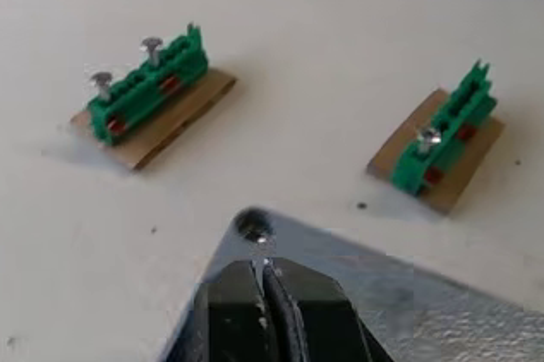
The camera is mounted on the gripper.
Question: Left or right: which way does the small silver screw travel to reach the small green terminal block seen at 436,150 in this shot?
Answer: right

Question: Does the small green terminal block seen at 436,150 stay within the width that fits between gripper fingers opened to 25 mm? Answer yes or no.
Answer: yes

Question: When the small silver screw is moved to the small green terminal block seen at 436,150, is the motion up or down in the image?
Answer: down

